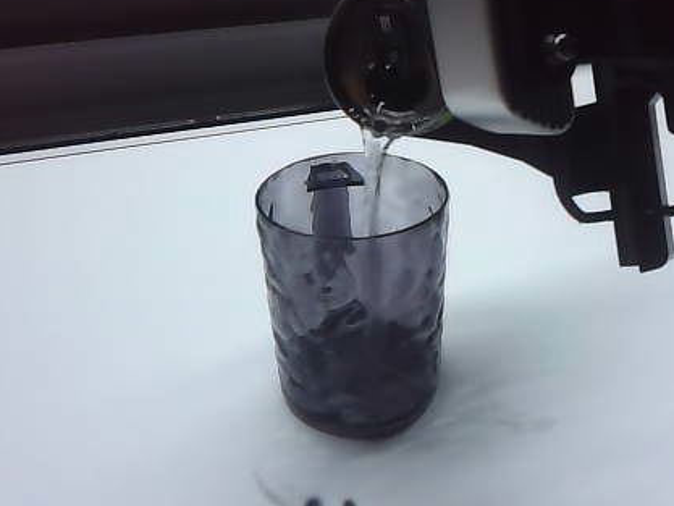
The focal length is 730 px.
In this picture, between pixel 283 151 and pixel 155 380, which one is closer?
pixel 155 380

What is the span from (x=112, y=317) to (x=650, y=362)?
0.879 feet

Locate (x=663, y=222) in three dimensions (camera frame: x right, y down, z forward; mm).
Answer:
(105, -10, 228)

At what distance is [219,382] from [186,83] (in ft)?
1.274

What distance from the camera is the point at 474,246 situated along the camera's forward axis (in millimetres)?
432

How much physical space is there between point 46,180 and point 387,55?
1.180 ft

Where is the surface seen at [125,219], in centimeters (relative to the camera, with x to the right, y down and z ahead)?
(-13.4, -2.2, 48.1)

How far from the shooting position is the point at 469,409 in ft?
1.043

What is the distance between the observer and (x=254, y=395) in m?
0.334

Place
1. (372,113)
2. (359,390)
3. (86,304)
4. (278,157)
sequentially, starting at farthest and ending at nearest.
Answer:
(278,157) → (86,304) → (359,390) → (372,113)

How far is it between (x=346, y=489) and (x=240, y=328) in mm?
116

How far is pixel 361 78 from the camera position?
255mm

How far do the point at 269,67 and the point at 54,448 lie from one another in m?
0.441

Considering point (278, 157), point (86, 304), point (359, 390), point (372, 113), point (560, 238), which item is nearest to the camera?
point (372, 113)

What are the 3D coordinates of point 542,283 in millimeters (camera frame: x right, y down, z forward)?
(113, 17, 395)

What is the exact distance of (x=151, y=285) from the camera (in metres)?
0.413

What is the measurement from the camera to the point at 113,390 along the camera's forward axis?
34.3 centimetres

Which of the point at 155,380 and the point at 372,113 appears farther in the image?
the point at 155,380

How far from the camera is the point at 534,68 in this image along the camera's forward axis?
163 millimetres

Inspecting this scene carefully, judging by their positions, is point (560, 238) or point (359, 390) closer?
point (359, 390)

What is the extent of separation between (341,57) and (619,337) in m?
0.202

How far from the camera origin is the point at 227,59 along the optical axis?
26.02 inches

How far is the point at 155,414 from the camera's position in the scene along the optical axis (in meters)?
0.328
